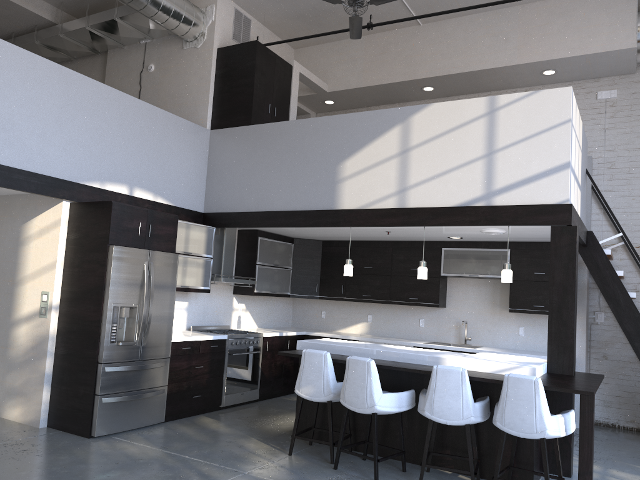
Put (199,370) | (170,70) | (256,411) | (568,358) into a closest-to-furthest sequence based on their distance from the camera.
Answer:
(568,358) → (199,370) → (256,411) → (170,70)

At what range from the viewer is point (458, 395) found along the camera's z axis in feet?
13.9

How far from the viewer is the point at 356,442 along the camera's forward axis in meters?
5.18

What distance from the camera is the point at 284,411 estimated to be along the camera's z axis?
22.1 ft

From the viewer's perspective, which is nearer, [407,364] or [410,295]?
[407,364]

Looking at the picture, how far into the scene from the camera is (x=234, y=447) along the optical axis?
198 inches

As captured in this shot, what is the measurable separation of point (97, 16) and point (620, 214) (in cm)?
752

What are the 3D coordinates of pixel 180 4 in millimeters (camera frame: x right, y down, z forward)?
(-1771, -3092, 7027)

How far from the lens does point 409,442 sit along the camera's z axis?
4931 mm

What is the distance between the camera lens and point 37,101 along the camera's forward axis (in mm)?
5193

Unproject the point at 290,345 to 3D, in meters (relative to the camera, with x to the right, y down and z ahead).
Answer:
(-0.42, 1.37, 7.83)

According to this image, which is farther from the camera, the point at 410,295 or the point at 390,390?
the point at 410,295

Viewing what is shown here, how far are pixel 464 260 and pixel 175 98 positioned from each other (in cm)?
452

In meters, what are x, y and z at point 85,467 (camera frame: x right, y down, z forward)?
(-1.79, 1.68, 4.24)

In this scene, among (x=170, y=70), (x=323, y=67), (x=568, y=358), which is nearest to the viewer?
(x=568, y=358)

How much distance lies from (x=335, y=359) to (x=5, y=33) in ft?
25.0

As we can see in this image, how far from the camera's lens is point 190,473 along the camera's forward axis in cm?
426

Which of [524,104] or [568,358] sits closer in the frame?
[568,358]

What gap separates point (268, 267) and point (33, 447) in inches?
153

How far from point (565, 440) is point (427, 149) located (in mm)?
3032

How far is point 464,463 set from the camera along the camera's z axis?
467 cm

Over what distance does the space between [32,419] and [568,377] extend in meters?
4.94

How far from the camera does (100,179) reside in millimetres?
5807
